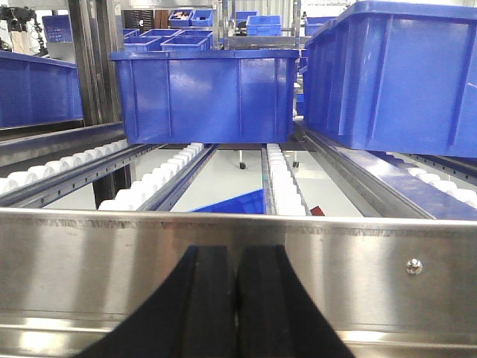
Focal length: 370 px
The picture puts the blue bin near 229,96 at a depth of 64.5 cm.
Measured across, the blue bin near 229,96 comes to 16.1 cm.
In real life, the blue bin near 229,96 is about 31.8 cm long.
